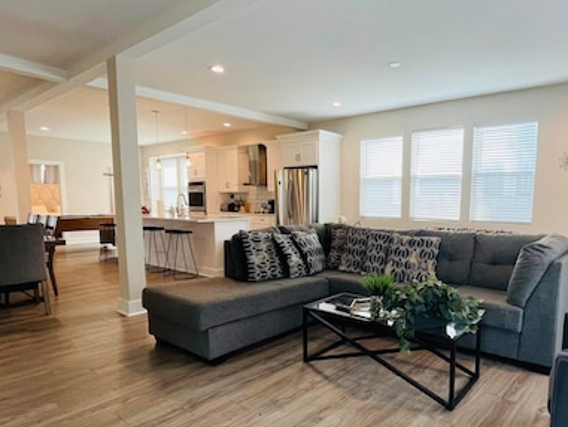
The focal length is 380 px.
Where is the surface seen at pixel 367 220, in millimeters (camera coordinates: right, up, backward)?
(1579, -142, -6813)

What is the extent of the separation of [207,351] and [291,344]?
704mm

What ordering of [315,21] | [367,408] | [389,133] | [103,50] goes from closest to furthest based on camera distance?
1. [367,408]
2. [315,21]
3. [103,50]
4. [389,133]

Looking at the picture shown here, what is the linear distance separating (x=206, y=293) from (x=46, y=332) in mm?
1770

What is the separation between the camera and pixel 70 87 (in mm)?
5262

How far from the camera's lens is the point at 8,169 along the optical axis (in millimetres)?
10373

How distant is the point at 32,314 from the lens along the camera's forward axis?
4.40 m

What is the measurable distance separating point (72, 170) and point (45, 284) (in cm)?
739

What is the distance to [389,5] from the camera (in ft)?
9.91

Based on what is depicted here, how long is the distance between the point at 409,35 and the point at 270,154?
456 cm

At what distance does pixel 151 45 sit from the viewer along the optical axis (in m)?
3.84

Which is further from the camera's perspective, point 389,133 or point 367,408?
point 389,133

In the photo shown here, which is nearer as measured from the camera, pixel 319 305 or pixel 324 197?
pixel 319 305

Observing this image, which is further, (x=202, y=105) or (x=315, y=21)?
(x=202, y=105)

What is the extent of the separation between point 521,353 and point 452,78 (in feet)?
11.4

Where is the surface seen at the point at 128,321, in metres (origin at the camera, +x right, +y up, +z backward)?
(-1.47, -1.09, -4.02)

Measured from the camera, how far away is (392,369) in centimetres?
227

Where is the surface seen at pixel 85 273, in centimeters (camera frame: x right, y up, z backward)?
(-301, -100, -662)

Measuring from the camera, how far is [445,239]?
345cm

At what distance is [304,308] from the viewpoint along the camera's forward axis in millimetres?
2749

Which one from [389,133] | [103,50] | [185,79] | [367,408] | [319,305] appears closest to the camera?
[367,408]

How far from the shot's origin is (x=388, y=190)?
648 centimetres

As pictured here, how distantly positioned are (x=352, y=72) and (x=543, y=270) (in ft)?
10.6
